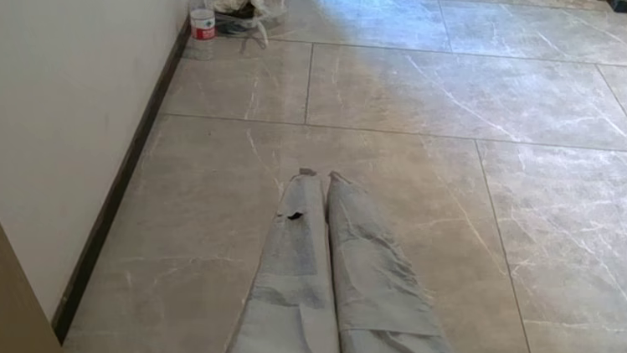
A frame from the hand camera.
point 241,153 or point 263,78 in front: Point 241,153.
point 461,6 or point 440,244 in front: Point 440,244.
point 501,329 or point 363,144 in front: Point 501,329.
